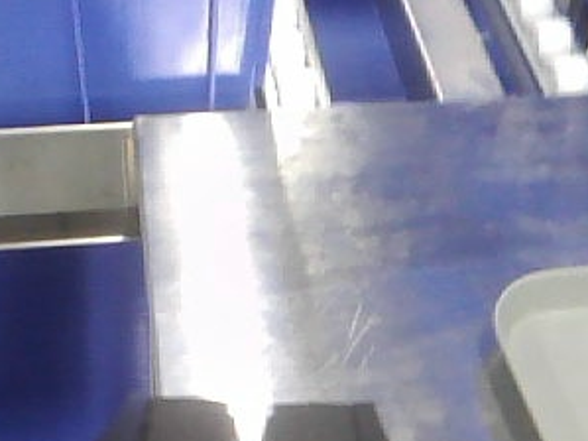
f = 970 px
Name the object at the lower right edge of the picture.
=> a pale tray or shallow container
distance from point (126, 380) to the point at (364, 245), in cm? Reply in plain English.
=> The estimated distance from the point at (364, 245) to point (126, 380) is 63.3 cm.
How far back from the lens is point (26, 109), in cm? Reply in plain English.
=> Point (26, 109) is at a depth of 49.9 cm.
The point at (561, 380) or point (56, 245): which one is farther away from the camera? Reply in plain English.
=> Between the point at (561, 380) and point (56, 245), the more distant from the lens is point (56, 245).
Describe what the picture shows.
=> A shiny, scratched metal surface reflects a bright strip of light, with glossy blue panels behind it, a pale rounded container at the right and dark gripper tips at the bottom edge.
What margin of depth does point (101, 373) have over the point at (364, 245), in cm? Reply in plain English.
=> From the viewpoint, point (101, 373) is farther than the point at (364, 245) by approximately 57.5 cm.
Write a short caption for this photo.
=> Scratched metal surface among blue panels
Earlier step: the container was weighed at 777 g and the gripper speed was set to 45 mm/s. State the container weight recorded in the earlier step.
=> 777 g
